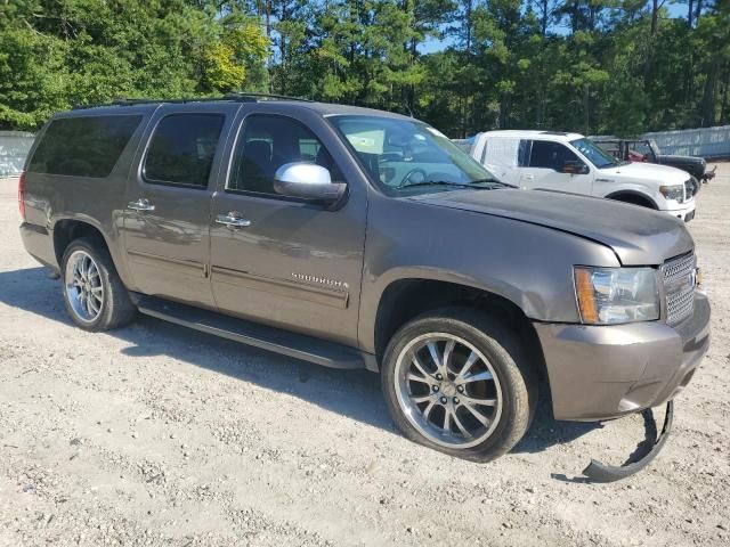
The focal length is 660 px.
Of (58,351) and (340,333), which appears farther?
(58,351)

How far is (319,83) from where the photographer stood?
50781 millimetres

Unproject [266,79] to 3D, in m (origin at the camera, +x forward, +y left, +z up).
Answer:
(51.72, 7.77, 15.32)

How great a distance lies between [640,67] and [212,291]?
57551 mm

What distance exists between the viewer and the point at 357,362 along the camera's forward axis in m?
3.92

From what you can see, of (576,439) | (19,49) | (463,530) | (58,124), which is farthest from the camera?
(19,49)

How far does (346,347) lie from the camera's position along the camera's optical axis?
4.05 metres

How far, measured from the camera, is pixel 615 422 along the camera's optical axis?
13.1 feet

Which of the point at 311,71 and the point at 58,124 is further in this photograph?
the point at 311,71

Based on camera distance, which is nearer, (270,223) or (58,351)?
(270,223)

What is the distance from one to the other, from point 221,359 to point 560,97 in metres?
50.7

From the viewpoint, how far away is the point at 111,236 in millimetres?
5270

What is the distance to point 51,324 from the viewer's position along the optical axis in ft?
19.6

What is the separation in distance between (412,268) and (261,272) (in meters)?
1.14

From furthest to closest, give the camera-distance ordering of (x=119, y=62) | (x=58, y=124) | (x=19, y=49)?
(x=119, y=62) → (x=19, y=49) → (x=58, y=124)

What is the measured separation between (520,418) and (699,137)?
4310 cm

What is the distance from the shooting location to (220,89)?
157ft

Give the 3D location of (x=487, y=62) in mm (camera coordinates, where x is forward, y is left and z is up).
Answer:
(49500, -9246, 15955)

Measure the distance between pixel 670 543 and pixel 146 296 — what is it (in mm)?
4090

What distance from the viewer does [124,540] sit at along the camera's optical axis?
2.81m

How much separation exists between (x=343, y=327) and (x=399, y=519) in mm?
1261

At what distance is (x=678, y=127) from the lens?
54125mm

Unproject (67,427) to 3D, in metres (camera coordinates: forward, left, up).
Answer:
(3.88, 1.76, -0.91)
